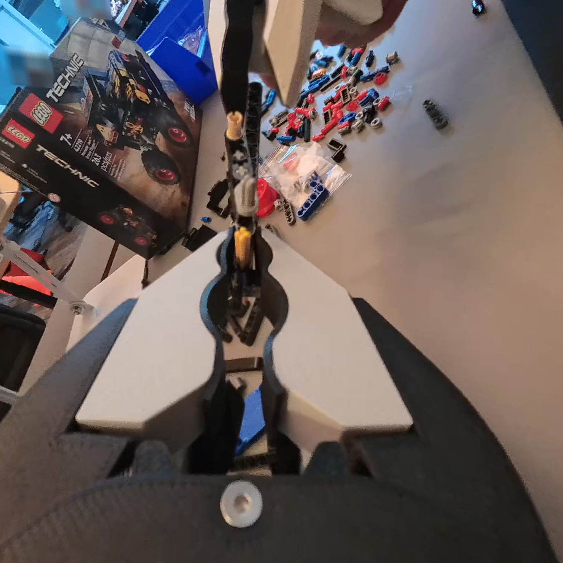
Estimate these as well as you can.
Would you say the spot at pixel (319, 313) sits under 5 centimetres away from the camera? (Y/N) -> N
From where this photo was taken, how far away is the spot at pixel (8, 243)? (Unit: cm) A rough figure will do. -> 33
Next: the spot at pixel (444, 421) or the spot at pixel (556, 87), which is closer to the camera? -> spot at pixel (444, 421)
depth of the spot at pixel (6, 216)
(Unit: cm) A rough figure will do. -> 33
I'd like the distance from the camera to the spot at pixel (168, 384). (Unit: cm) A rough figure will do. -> 7
